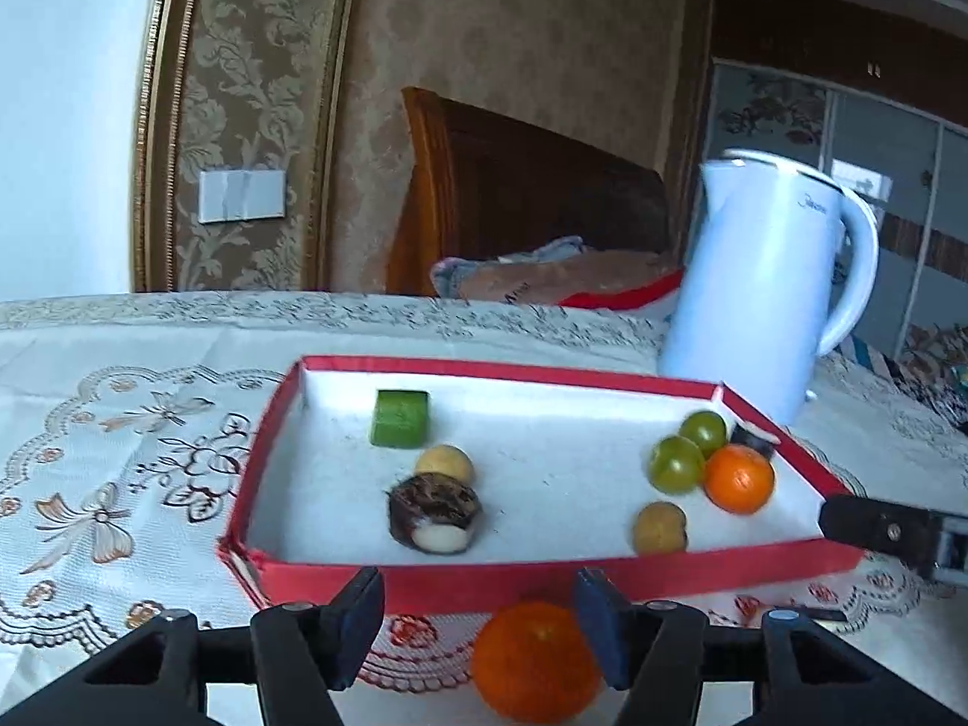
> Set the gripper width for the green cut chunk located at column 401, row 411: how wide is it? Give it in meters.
About 0.031 meters
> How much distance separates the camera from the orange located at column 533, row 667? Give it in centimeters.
About 16.4 centimeters
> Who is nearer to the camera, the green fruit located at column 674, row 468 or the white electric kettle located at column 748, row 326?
The green fruit
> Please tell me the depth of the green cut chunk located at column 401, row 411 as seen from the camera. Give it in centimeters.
About 30.3 centimeters
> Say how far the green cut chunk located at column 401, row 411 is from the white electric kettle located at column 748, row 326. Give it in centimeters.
About 30.8 centimeters
